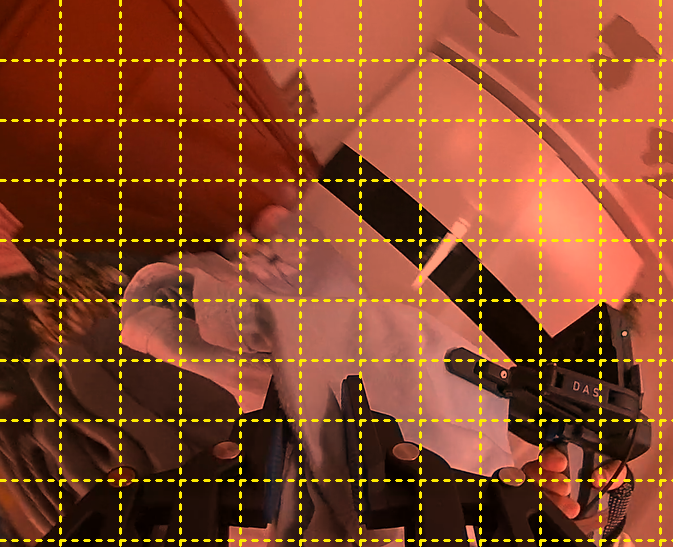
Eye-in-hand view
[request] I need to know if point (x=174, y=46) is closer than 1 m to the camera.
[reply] yep
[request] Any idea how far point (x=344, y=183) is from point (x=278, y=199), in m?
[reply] 0.6 m
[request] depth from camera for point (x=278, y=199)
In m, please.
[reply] 1.5 m
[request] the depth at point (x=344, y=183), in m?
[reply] 2.0 m
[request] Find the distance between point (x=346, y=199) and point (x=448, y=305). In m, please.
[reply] 0.9 m
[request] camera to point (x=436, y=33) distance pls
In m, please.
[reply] 1.8 m
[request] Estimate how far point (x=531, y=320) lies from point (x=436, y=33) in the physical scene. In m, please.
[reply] 1.9 m
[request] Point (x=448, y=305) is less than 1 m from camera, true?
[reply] nope
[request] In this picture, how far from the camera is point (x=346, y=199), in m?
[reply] 2.0 m
